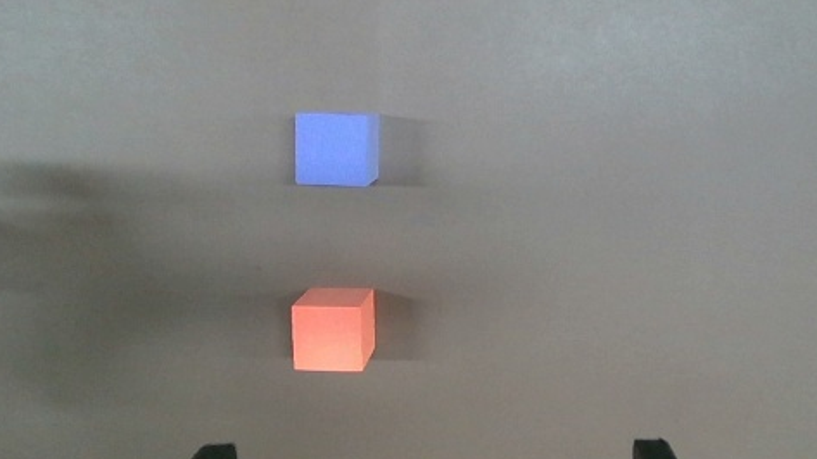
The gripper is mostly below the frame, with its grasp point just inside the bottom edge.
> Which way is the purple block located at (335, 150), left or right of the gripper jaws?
Hmm, left.
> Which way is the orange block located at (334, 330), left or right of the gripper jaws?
Hmm, left.
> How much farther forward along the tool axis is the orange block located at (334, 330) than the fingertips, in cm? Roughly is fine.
42 cm from the fingertips.
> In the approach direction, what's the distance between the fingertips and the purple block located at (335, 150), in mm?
It's 409 mm.
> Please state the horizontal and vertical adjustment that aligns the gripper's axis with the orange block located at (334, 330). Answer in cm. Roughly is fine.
Shift 11 cm left and 9 cm down.
